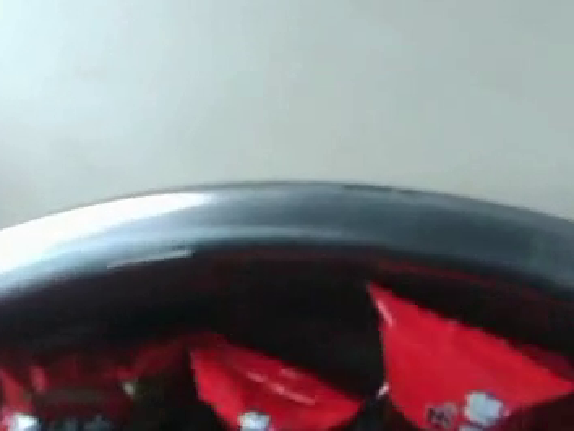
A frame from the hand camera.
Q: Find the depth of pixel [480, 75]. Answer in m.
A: It's about 0.118 m away.
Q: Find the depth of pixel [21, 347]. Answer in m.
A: It's about 0.111 m away.
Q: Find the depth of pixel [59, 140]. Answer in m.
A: It's about 0.136 m away.
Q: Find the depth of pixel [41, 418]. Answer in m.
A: It's about 0.105 m away.
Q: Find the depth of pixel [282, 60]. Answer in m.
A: It's about 0.125 m away.
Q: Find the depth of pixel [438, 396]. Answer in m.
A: It's about 0.100 m away.
